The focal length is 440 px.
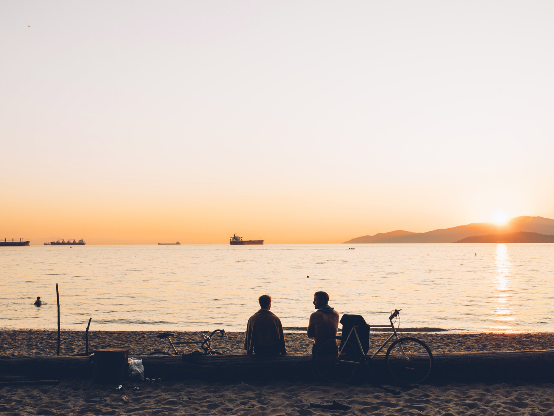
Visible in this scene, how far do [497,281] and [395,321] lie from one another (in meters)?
34.8

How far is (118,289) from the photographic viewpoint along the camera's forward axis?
39.9m

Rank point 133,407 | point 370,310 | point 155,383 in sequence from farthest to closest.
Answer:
point 370,310 → point 155,383 → point 133,407

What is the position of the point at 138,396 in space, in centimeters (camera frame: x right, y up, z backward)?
(-247, -334, -773)

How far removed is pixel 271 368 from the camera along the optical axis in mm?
8432

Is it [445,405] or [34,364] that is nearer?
[445,405]

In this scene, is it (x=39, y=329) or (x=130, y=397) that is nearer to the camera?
(x=130, y=397)

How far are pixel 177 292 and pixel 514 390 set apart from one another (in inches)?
1283

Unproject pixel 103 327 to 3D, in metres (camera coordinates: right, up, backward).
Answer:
(-8.24, -5.70, -20.64)

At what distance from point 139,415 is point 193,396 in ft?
3.73

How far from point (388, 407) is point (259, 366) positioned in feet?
8.22

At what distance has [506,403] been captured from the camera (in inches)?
292

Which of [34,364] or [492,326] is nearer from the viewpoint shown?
[34,364]

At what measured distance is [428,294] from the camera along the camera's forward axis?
3745 cm

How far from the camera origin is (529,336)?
681 inches

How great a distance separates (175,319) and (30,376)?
1504 centimetres

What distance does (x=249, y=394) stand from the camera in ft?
25.6

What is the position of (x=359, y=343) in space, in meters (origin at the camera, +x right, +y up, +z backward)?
(1.51, -2.50, -8.06)

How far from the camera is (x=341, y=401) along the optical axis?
742 centimetres

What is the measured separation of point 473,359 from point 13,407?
27.3ft

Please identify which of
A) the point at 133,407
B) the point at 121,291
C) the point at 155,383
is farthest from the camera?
the point at 121,291

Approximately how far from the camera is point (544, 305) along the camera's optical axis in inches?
1154

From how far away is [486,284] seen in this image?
152 feet
